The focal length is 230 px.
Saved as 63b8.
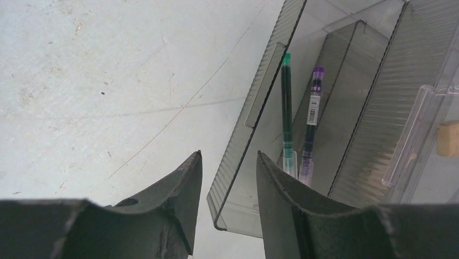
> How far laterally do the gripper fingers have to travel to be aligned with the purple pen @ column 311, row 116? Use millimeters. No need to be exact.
right by 83
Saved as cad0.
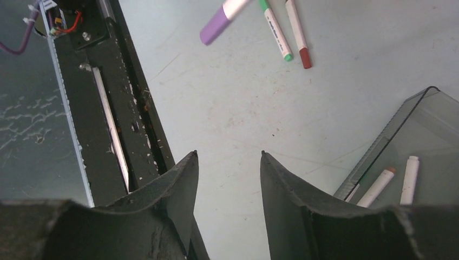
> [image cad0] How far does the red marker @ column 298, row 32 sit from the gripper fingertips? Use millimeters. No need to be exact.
290
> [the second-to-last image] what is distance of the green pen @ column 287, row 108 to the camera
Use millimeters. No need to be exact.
229
